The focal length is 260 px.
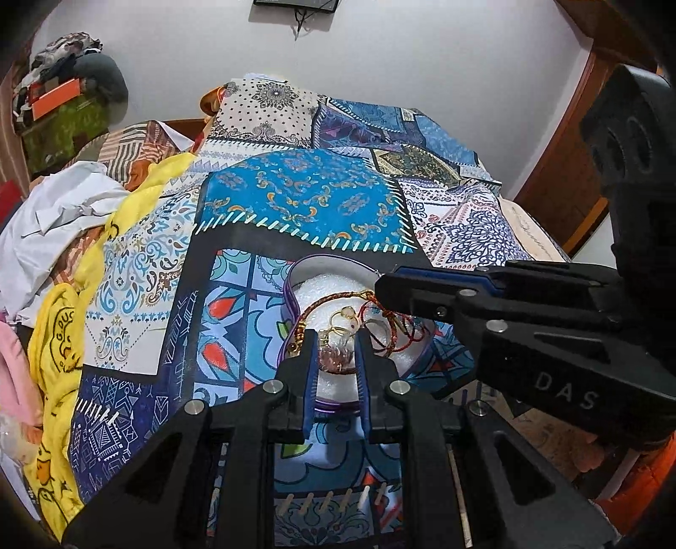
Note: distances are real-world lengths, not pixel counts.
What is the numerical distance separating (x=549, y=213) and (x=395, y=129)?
159.9cm

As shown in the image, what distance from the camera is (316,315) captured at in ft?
0.509

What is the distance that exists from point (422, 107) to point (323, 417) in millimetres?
1671

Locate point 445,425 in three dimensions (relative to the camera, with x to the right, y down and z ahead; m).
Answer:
(0.032, 0.045, 0.063)

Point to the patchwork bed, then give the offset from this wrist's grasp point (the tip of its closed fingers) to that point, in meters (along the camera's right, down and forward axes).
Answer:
(304, 198), offset (-0.036, -0.112, 0.133)

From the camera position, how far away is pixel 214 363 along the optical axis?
0.137m

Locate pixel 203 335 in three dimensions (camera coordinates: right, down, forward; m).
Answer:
(-0.085, 0.039, 0.143)

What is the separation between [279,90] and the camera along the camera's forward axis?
0.470 m

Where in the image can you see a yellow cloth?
[63,320]

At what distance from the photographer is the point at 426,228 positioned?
28.4 centimetres

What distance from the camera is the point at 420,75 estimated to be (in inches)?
44.15

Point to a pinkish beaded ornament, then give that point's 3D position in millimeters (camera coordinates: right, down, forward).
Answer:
(336, 357), at (-1, 47, 138)

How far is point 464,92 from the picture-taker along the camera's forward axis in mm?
1201

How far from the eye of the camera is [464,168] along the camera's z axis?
595 millimetres

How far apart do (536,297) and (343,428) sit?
0.123 metres

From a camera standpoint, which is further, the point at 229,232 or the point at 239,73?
the point at 239,73

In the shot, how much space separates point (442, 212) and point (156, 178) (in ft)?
1.459

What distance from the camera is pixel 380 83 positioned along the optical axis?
1154 mm

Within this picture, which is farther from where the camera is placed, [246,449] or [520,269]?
[520,269]
